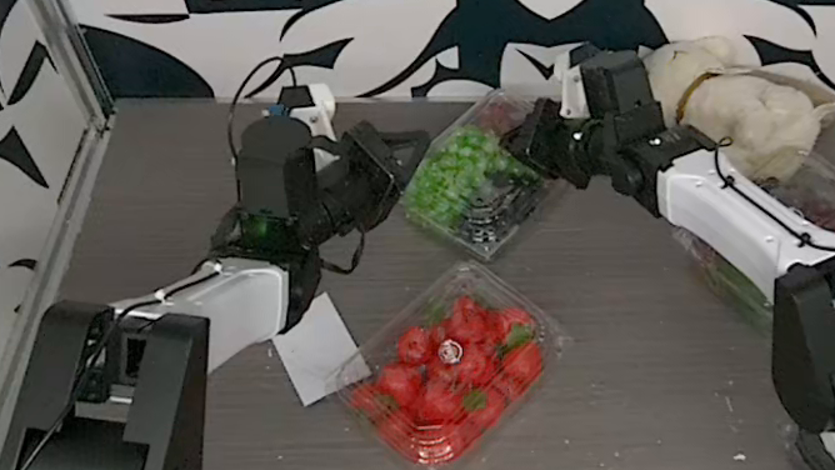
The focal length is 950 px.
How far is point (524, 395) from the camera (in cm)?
91.6
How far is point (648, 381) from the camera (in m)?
0.980
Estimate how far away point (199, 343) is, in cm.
54.1
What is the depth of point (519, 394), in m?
0.911
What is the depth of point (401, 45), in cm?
120.2
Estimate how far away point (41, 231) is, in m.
1.160
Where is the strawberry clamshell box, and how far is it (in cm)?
(474, 355), 91.4 cm
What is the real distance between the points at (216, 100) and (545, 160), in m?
0.526
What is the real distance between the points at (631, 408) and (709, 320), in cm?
14.3
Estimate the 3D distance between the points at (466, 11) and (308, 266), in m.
0.503
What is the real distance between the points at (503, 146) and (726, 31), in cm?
35.5
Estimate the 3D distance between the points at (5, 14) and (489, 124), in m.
0.563
